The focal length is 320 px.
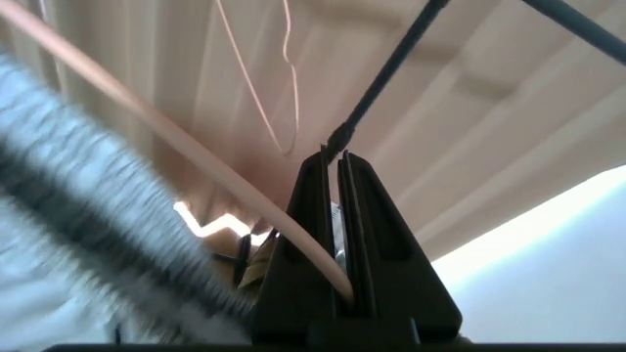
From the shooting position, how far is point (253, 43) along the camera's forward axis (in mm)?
625

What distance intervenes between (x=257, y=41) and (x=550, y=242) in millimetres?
972

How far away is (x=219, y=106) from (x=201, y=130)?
120 mm

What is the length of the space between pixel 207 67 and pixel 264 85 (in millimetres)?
125

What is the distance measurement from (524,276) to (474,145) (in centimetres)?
45.4

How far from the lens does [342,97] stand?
0.73 metres

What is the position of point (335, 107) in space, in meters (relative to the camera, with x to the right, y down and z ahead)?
(0.052, -0.170, 0.754)

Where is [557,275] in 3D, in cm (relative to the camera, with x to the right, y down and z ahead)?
(68.7, 27.3, 88.5)

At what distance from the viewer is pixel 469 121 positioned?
2.584ft

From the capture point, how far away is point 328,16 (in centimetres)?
58.1

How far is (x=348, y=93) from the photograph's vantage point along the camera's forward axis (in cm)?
72.1

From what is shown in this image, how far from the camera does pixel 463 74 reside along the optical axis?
68.4 centimetres

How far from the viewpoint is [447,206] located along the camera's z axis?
3.446 feet

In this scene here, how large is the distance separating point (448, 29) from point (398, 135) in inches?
11.36

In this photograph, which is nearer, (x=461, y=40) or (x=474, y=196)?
(x=461, y=40)

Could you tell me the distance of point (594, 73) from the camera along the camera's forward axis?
654mm

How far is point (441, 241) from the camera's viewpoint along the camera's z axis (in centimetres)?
122.5

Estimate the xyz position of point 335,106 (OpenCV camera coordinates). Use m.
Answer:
(0.052, -0.171, 0.751)

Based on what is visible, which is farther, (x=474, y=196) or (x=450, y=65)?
(x=474, y=196)

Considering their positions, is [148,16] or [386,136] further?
[386,136]

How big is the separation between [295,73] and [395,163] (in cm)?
40.9
